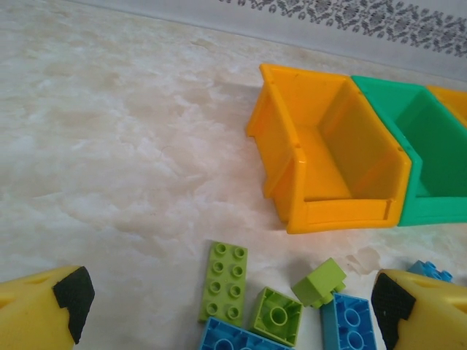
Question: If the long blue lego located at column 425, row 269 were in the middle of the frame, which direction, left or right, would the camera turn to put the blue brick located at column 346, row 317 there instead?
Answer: left

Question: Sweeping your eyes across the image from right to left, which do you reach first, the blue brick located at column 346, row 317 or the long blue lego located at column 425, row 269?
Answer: the long blue lego

